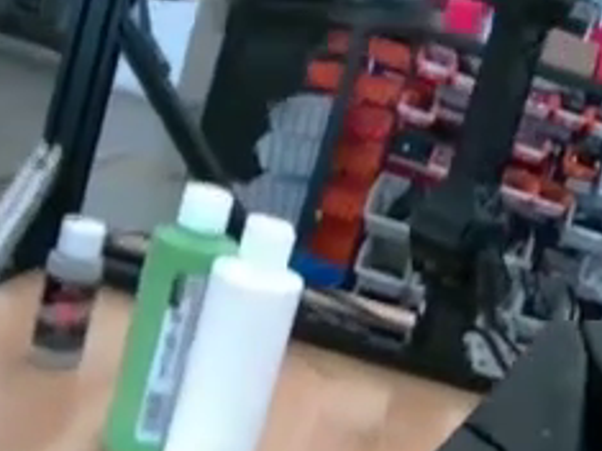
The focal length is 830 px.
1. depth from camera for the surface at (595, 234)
2.18 m
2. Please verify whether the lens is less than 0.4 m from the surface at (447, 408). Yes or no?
no
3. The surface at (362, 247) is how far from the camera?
2.44 m
